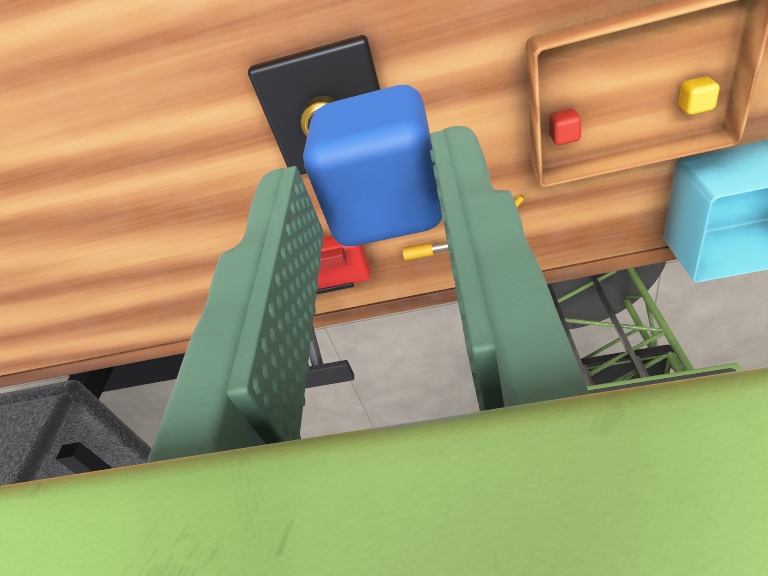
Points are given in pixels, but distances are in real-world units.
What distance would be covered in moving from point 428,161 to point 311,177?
3.1 centimetres

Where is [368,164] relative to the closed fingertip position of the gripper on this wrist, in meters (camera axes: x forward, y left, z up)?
(-0.014, 0.001, -0.004)

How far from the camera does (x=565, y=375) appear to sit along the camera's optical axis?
0.064 metres

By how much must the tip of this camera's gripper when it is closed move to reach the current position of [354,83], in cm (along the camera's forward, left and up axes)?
(38.4, 2.8, 17.9)

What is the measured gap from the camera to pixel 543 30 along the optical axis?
0.511m

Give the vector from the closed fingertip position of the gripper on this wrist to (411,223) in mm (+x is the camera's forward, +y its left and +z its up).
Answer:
(-2, -11, -18)

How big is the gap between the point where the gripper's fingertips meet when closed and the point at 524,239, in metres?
0.068

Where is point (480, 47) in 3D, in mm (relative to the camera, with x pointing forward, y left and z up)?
(521, -100, 250)

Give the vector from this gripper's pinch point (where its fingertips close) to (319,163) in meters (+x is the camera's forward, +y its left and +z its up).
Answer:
(-0.014, 0.013, -0.004)

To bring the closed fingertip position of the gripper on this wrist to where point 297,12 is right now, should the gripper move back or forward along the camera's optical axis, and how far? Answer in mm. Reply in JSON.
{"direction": "forward", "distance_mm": 354}

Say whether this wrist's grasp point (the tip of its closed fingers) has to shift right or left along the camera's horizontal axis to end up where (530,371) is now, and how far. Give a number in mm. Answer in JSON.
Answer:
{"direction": "right", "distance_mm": 22}

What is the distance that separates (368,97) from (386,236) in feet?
0.129

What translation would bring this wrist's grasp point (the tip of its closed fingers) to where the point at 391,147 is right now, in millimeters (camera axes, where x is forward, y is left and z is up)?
(-17, -5, -1)

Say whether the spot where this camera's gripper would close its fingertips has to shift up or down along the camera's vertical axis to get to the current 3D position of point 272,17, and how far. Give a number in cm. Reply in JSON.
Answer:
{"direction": "up", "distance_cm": 23.3}

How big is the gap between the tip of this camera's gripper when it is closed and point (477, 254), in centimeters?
6.7

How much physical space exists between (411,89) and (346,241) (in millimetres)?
46

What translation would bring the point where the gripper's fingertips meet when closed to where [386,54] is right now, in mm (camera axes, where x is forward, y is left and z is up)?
(382, -6, 208)

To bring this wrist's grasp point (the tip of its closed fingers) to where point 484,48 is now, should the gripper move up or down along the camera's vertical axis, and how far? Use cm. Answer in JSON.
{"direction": "up", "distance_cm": 21.3}

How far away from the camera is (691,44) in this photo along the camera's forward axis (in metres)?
0.519

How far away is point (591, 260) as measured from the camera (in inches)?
28.29
